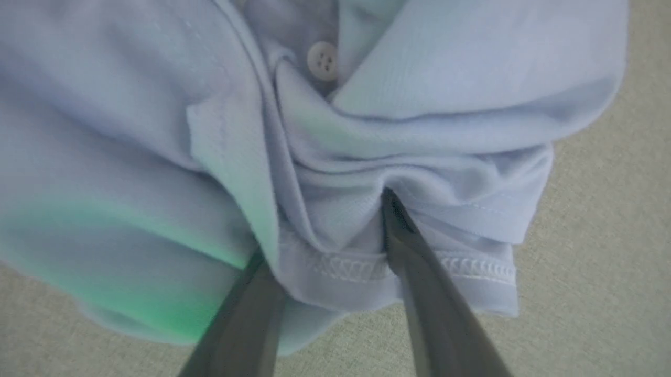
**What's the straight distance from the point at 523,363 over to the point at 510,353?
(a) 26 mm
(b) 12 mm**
(b)

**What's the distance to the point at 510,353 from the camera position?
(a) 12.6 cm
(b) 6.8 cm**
(a)

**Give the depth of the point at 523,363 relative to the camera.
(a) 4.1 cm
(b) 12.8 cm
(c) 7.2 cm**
(b)

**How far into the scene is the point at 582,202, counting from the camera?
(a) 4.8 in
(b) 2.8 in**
(a)

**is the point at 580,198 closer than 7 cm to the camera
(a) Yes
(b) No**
(b)

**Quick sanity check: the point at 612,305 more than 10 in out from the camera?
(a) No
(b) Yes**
(a)

